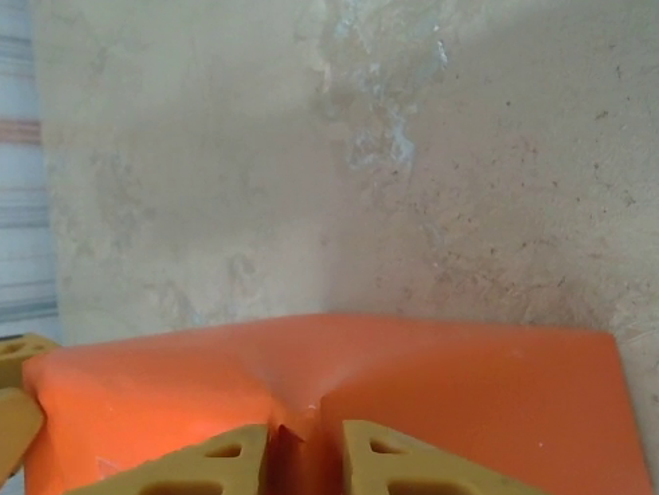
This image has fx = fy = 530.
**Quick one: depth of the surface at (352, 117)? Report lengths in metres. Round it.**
0.27 metres

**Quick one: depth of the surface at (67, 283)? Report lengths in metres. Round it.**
0.60 metres

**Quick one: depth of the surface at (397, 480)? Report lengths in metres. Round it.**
0.07 metres

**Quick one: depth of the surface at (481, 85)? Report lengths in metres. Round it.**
0.22 metres

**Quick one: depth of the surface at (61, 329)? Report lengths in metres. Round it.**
0.63 metres

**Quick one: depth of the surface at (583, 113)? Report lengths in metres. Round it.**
0.19 metres

